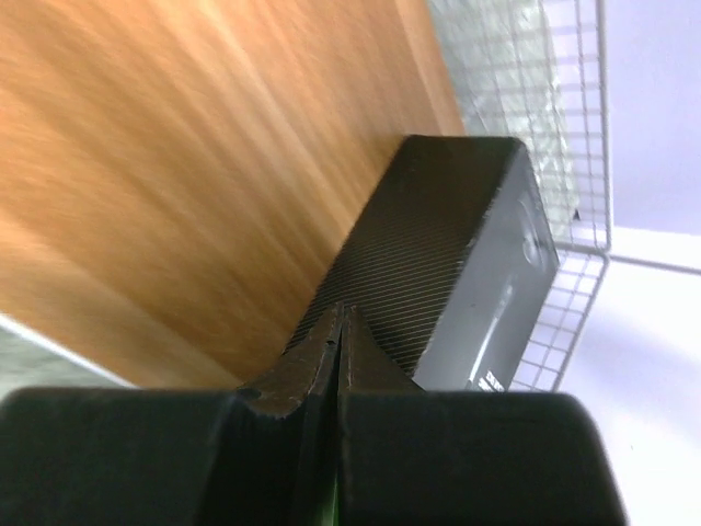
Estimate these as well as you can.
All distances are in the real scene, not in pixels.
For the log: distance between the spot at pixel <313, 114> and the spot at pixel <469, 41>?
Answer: Around 0.138 metres.
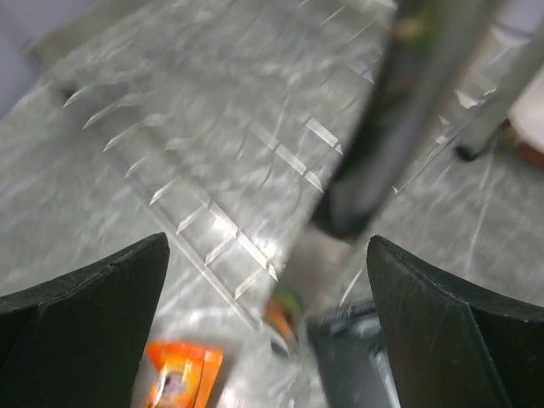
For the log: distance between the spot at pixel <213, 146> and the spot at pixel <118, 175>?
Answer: Around 0.120 metres.
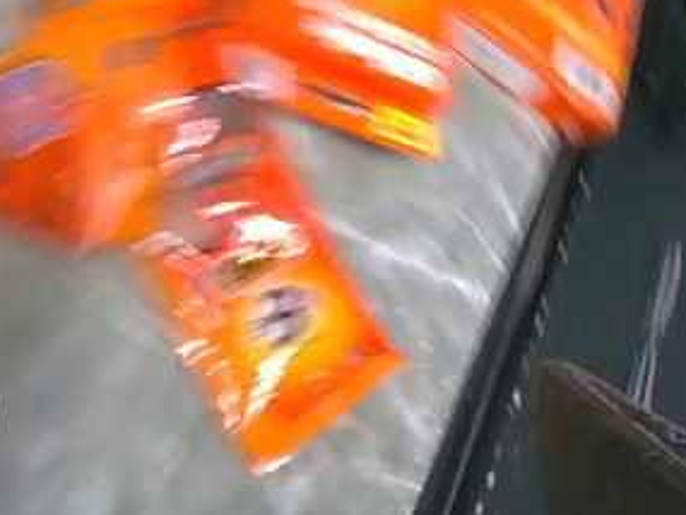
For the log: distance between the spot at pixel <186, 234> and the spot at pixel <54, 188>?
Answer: Around 0.054 metres.
